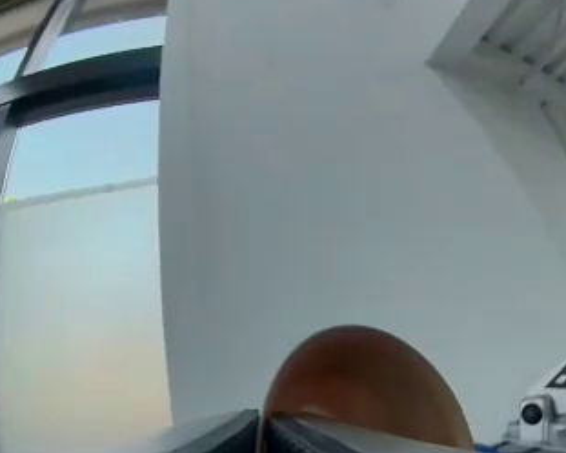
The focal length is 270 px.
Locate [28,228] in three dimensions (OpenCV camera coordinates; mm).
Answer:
(-1087, -39, 915)

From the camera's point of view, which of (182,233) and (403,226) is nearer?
(182,233)

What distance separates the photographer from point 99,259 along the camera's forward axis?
3.036ft

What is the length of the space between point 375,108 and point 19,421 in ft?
6.00

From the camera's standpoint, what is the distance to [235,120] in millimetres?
855

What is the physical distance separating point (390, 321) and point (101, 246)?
3.460 ft

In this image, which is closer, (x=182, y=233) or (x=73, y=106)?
(x=182, y=233)

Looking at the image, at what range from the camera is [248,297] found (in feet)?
2.15

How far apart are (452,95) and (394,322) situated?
109.8cm

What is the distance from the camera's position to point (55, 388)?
2.314ft

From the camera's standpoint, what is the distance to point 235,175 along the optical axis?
77.9 cm

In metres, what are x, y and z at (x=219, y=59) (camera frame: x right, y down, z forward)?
(-0.222, -0.631, 0.963)

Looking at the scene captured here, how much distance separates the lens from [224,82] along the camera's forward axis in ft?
3.00

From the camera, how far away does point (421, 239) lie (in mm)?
823

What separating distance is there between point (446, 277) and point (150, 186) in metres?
1.14

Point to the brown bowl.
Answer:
[368, 382]

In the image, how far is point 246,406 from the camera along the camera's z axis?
21.76 inches

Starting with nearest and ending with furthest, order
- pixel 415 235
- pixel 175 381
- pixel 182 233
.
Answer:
1. pixel 175 381
2. pixel 182 233
3. pixel 415 235
